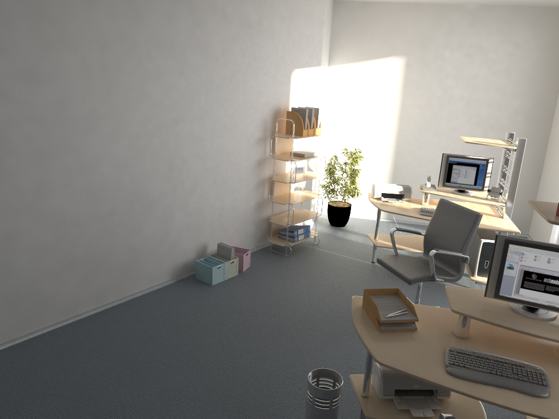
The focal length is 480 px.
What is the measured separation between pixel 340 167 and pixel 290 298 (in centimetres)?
266

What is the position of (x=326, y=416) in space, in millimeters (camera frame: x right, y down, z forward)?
(272, 1209, 2826)

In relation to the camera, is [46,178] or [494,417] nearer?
[494,417]

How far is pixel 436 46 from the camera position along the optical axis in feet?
21.0

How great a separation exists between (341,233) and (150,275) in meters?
2.81

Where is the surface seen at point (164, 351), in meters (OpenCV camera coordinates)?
(-0.88, 1.08, 3.68)

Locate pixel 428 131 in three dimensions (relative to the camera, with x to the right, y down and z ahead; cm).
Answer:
(207, -108, 670)

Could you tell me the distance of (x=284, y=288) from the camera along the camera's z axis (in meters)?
4.82

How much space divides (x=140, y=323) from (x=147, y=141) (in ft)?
5.13

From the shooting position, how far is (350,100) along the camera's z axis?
680 centimetres

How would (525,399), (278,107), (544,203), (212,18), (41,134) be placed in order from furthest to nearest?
(278,107), (212,18), (41,134), (544,203), (525,399)

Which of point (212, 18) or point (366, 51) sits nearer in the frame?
point (212, 18)

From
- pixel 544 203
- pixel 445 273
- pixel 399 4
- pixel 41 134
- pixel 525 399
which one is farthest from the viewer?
pixel 399 4

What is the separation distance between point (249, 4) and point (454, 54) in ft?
9.94

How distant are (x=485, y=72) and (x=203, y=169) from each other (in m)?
4.03

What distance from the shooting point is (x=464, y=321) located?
2663 millimetres

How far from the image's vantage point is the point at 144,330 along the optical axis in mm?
3946

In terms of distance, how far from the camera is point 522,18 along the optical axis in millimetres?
6092

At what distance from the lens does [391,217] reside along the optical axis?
714 centimetres

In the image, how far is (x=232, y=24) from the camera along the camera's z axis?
4708 mm

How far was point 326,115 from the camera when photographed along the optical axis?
22.7 ft

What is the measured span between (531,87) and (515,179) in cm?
212

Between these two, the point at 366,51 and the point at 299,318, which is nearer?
the point at 299,318
